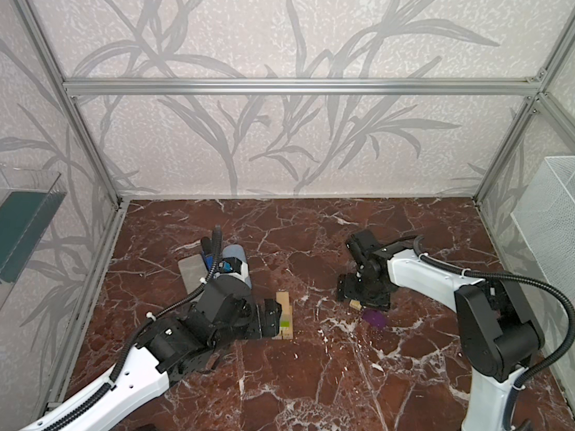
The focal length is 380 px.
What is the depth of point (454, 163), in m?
1.196
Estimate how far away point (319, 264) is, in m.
1.082
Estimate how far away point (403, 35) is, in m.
0.898
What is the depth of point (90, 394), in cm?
45.7
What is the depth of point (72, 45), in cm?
89.9
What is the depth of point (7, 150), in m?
0.805
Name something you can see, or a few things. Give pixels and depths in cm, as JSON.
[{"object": "green sheet in bin", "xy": [1, 249], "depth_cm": 63.9}]
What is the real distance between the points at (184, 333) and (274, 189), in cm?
78.5
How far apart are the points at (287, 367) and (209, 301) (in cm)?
41.6
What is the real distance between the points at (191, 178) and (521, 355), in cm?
99.2
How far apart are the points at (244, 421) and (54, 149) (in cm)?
80.5
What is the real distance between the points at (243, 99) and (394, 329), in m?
0.710
